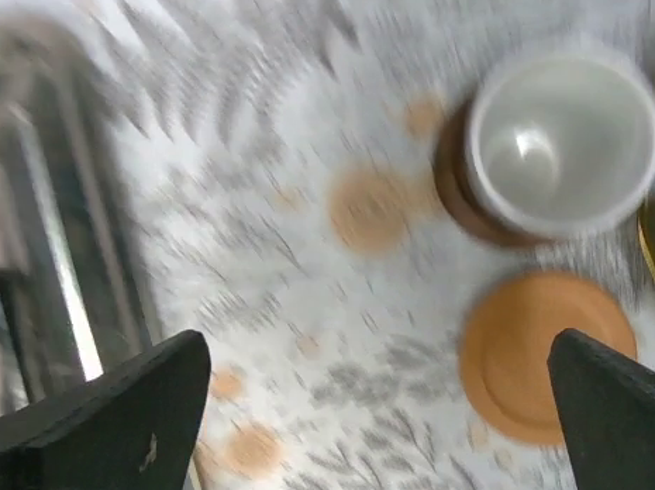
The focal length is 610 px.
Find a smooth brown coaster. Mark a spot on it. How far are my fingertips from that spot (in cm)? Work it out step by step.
Where the fingertips would meet: at (378, 343), depth ~ 14.9 cm
Smooth brown coaster: at (544, 303), depth ~ 31.3 cm
Forward = object depth - fingertip depth = 31.3 - 14.9 = 16.4 cm
Right of the fingertips ~ 8.4 cm
Down from the fingertips ~ -0.1 cm
Straight-line distance = sqrt(forward**2 + right**2 + down**2) = sqrt(16.4**2 + 8.4**2 + (-0.1)**2) = 18.4 cm
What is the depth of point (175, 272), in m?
0.321
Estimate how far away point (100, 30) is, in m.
0.317
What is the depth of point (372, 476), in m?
0.322
